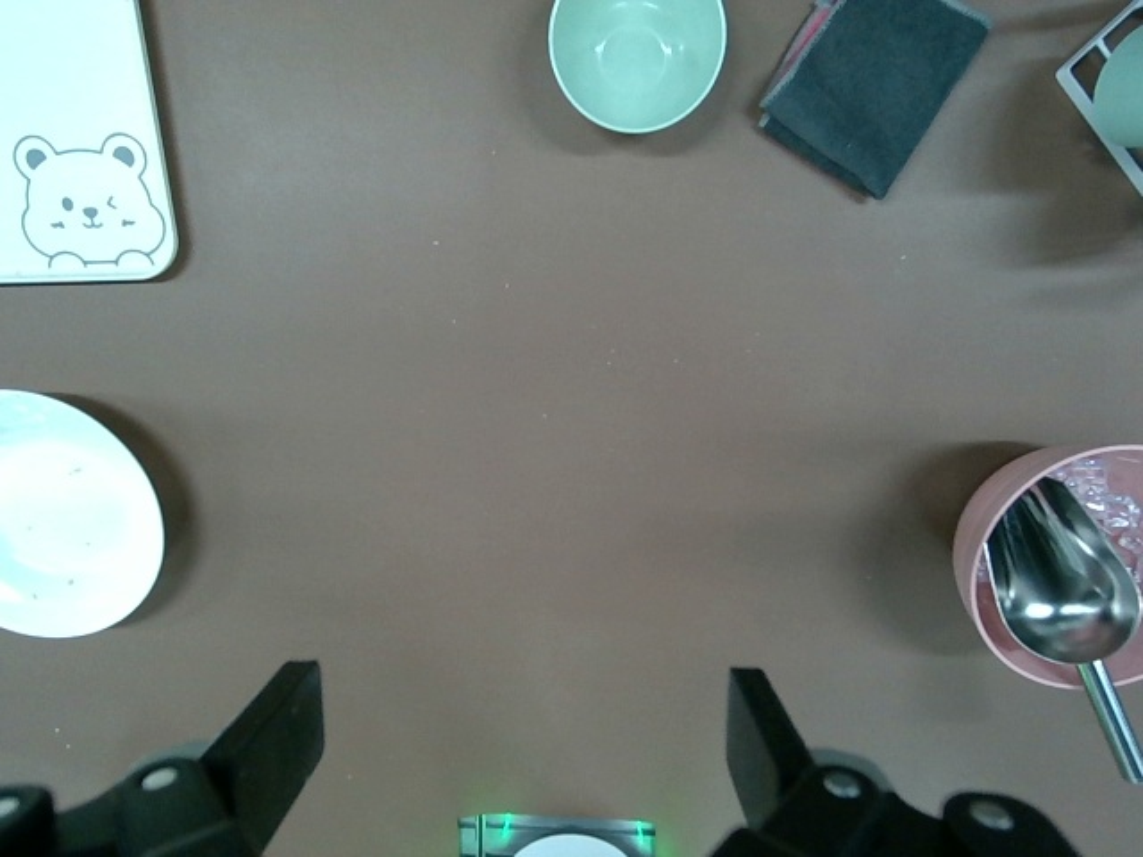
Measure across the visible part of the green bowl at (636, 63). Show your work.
Actual span ≈ 12.0 cm
Edges: (552, 66), (720, 66)
Span in pixels = 720 − 552 = 168 px
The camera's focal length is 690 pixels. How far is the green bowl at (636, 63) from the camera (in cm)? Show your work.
Distance from the camera = focal length × actual span / span in pixels = 690 × 12.0 / 168 = 49.3 cm
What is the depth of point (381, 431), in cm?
59.4
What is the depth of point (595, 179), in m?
0.541
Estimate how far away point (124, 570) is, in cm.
61.7
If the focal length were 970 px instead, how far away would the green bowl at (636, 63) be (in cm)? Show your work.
Distance from the camera = focal length × actual span / span in pixels = 970 × 12.0 / 168 = 69.3 cm
